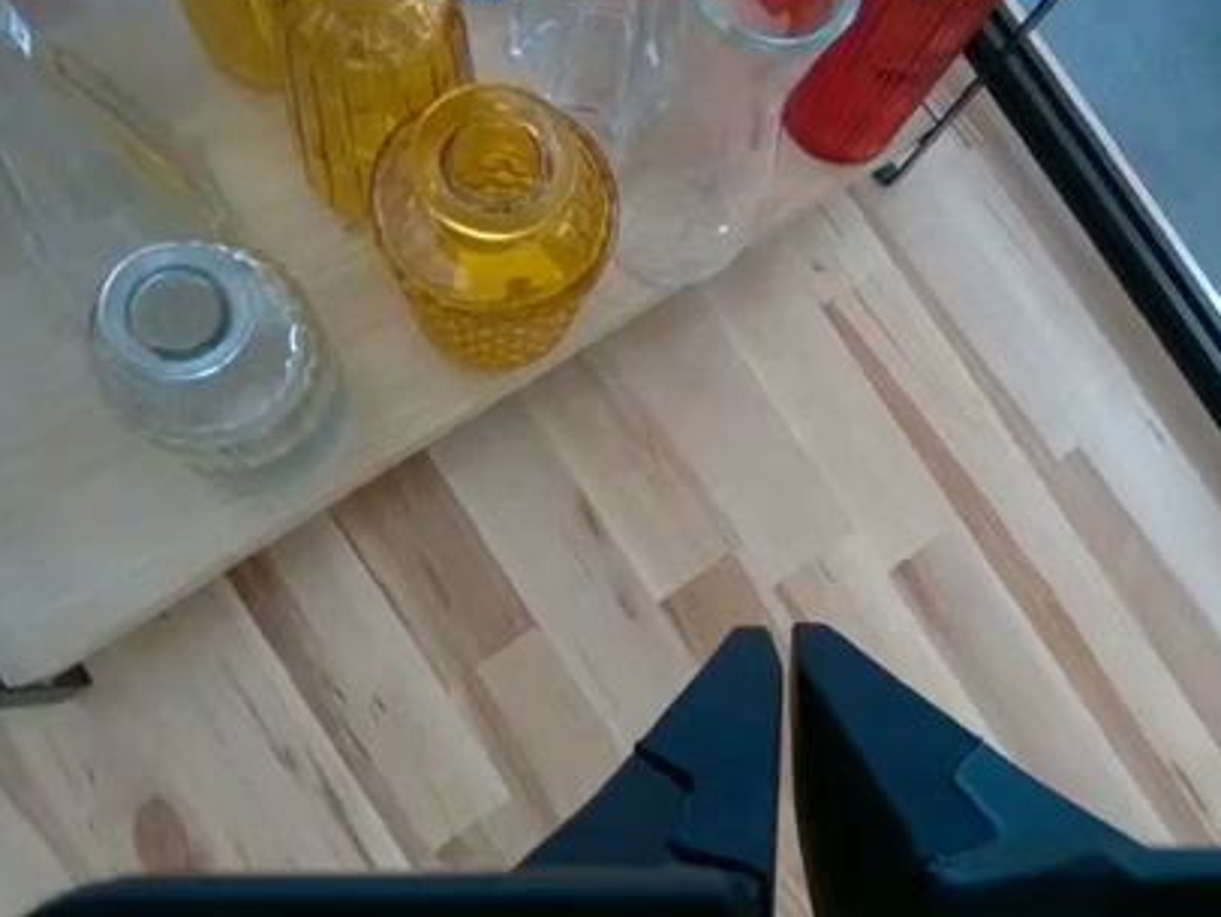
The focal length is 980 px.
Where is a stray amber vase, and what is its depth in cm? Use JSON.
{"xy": [494, 196], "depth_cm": 26.8}
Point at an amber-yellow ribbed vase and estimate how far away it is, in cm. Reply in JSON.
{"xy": [233, 46], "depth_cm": 33.4}
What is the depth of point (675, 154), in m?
0.322
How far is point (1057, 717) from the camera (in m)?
0.428
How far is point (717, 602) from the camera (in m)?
0.406
